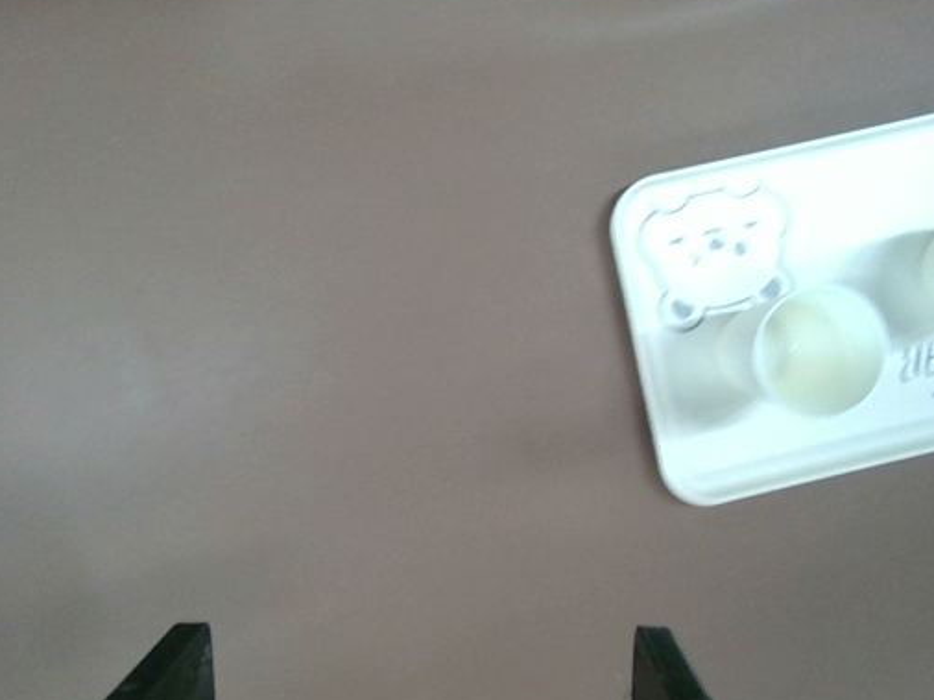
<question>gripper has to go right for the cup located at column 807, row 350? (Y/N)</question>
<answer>Y.</answer>
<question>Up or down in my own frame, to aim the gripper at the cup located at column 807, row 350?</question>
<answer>Up.</answer>
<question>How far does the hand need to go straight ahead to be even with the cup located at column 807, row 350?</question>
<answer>Approximately 32.6cm.</answer>
